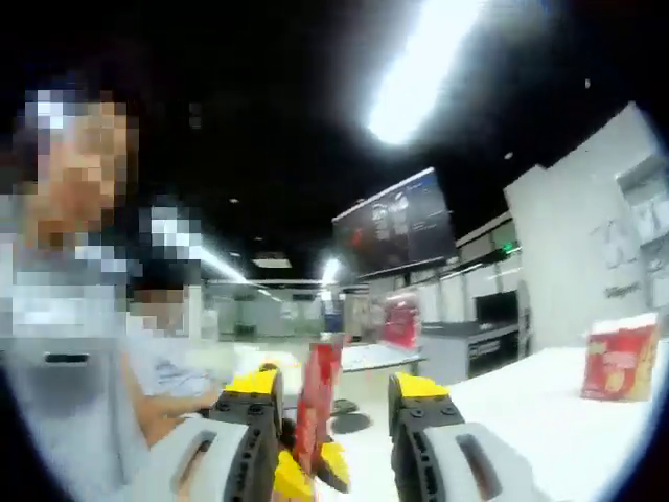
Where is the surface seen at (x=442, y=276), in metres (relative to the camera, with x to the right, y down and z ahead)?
(2.555, 0.131, 4.899)

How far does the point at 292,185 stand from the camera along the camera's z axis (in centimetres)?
263.7

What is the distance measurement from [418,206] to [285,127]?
170.4 centimetres

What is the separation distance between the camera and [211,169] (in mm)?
2170

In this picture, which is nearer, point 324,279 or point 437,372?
point 437,372

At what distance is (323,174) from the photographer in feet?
8.011

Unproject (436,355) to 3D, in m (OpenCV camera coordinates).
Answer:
(1.191, 1.002, 2.315)

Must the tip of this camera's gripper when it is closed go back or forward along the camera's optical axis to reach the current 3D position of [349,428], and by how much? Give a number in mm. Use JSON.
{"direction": "forward", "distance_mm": 296}

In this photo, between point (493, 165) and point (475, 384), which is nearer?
point (475, 384)

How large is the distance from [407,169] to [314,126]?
3.864 ft

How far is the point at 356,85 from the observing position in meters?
1.281

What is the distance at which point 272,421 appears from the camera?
0.064 m

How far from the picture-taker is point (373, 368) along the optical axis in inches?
24.66

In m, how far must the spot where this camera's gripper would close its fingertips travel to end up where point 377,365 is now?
0.570

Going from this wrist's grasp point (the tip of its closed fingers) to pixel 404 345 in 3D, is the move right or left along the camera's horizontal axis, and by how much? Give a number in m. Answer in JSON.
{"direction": "right", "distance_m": 0.226}

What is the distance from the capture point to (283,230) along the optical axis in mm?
3821

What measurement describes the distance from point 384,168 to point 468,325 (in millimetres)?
2404

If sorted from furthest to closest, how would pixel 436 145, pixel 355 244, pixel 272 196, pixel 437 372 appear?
1. pixel 272 196
2. pixel 437 372
3. pixel 436 145
4. pixel 355 244

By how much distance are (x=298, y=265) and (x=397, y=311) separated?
4.546 meters

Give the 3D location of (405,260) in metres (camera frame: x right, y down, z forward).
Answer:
(0.241, -0.036, 0.754)

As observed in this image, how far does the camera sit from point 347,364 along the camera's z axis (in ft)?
2.168

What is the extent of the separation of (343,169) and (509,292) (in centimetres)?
298.2

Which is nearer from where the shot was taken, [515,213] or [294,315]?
[515,213]

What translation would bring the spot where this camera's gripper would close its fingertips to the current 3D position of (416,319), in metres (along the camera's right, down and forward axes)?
(0.254, 0.105, 0.560)

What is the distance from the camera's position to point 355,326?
17.795 ft

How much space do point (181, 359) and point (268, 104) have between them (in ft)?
6.419

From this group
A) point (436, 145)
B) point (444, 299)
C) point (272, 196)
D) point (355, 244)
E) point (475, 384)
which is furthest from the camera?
point (444, 299)
